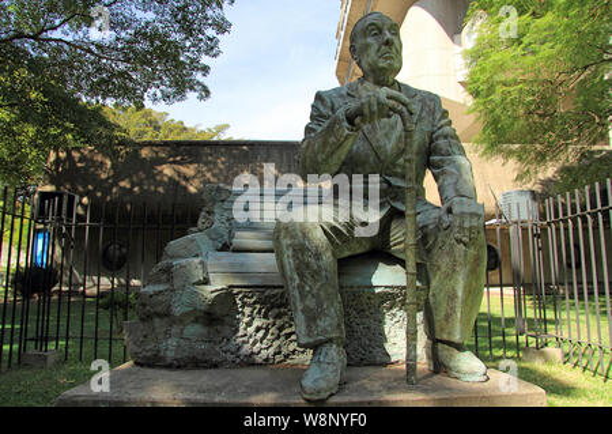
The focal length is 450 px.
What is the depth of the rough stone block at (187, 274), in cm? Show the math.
Edge pixels: (172, 272), (207, 272)
Actual span ~ 21.7 cm
Apparent span = 207 - 172 = 35 px
Depth = focal length * actual span / apparent span = 450 * 21.7 / 35 = 279.0 cm
